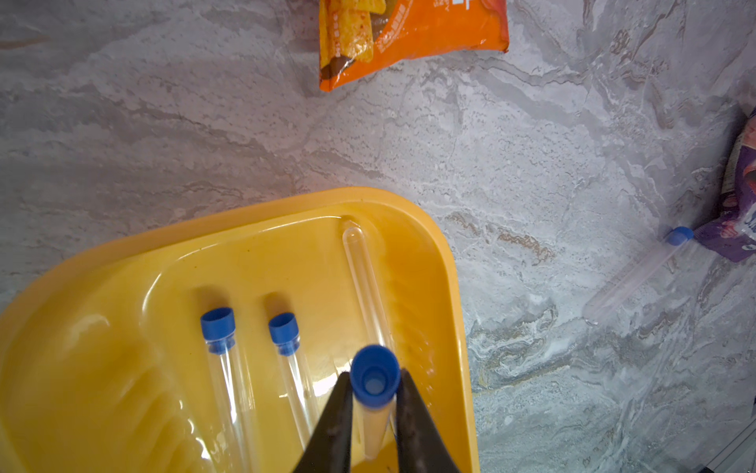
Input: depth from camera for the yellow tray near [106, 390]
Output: about 11 centimeters
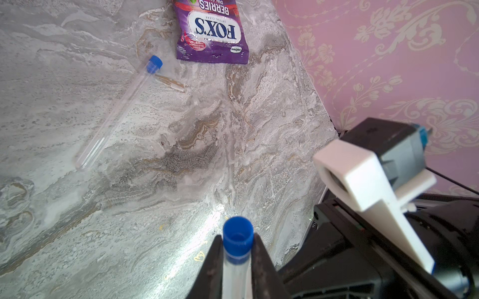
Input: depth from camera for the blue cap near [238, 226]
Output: about 9 centimeters
